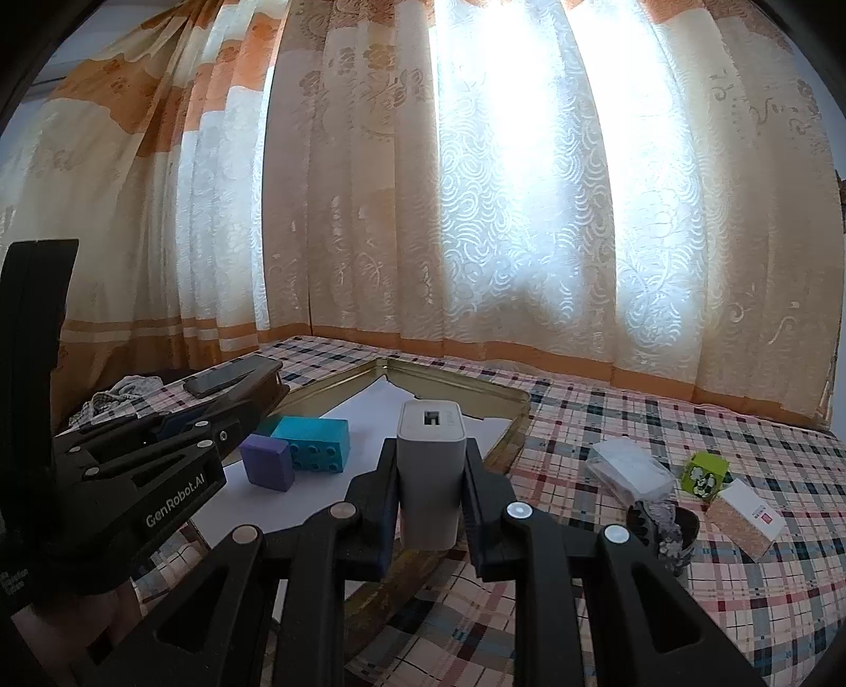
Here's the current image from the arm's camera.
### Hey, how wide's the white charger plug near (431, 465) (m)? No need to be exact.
Something like 0.02 meters.

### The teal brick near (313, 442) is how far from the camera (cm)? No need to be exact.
It's 25 centimeters away.

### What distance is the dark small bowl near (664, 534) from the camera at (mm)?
The depth is 146 millimeters.

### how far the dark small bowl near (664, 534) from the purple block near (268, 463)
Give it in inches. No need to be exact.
approx 11 inches

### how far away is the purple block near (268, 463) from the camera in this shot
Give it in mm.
Its depth is about 220 millimeters.

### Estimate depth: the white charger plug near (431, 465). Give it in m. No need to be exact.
That's 0.10 meters.

